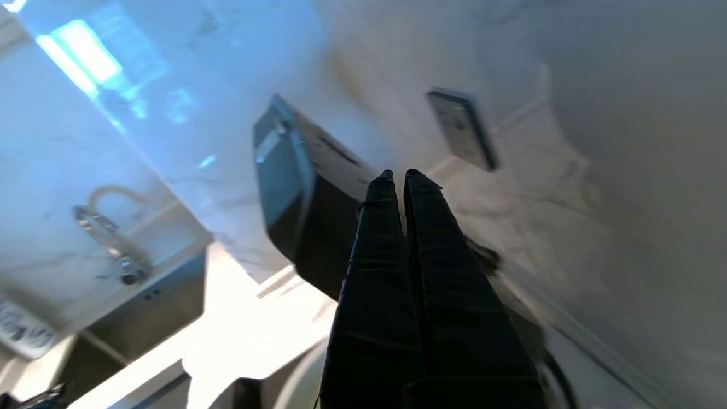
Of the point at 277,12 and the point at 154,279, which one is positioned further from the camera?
the point at 154,279

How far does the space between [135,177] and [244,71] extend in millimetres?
623

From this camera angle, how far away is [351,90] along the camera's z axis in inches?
32.02

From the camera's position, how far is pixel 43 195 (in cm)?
110.5

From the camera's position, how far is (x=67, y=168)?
1101 mm

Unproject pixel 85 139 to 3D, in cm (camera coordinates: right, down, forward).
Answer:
(-73.5, -17.1, 109.1)

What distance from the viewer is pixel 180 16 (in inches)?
26.49

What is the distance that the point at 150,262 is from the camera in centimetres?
125.3

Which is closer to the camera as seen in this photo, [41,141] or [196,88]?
[196,88]

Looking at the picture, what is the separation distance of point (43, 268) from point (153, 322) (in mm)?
329

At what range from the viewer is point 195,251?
1255mm

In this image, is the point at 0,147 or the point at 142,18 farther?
the point at 0,147

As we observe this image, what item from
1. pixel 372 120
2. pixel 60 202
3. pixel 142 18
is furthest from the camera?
pixel 60 202

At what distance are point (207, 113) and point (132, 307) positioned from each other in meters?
0.789

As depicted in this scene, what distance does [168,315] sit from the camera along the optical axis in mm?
1274

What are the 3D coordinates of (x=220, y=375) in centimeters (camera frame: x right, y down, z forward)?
(-26.2, 31.3, 75.4)

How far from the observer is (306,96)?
0.794m

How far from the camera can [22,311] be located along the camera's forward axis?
1.114 m

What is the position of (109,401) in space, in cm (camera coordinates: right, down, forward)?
(-50.5, 39.1, 82.2)

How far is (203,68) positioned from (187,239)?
699 mm

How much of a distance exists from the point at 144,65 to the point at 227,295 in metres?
0.538

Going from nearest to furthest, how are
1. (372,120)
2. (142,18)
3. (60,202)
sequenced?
(142,18)
(372,120)
(60,202)

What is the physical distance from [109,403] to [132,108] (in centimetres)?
57.9
